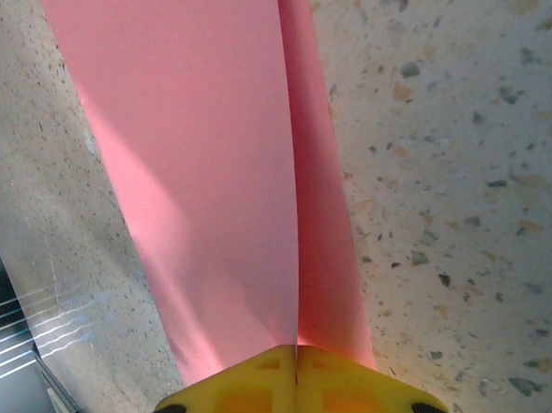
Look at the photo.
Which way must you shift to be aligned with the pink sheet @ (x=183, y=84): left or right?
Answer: left
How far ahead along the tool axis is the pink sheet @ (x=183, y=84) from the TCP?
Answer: around 0.04 m
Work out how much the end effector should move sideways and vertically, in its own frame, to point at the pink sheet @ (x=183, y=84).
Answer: left: 0.03 m / up: 0.06 m
